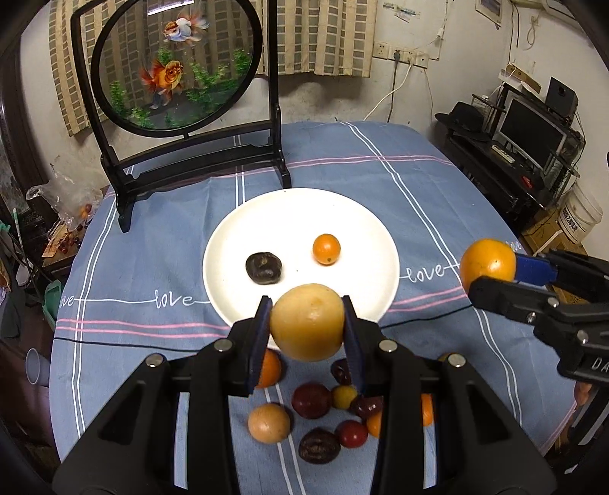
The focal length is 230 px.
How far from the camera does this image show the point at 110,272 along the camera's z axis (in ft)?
0.96

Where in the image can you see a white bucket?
(581, 213)

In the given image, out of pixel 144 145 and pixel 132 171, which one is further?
pixel 144 145

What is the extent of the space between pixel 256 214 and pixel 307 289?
0.882 ft

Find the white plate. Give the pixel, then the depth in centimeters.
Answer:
[365,229], 34.0 centimeters

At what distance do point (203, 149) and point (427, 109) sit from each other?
1.21 metres

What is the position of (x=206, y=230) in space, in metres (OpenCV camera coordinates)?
(-0.156, -0.017, 0.351)

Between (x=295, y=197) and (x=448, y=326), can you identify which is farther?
(x=295, y=197)

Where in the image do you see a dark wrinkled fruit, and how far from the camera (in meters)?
(263, 267), 0.286 meters

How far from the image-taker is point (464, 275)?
0.351 ft

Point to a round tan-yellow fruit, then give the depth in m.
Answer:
(306, 322), 0.094 m

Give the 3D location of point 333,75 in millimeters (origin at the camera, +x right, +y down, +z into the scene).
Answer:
(116, -650, 742)

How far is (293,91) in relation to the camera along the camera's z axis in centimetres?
90.9

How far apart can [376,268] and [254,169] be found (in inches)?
12.84

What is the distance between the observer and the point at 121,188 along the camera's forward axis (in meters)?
0.36

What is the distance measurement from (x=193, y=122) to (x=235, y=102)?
0.08 metres

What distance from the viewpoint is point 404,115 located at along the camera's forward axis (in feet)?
3.49

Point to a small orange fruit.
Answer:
[326, 248]

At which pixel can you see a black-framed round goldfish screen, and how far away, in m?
(179, 65), 0.256 m

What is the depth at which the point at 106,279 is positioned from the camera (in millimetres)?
282

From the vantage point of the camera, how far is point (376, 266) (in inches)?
12.15

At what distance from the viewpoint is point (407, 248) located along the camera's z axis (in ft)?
1.11
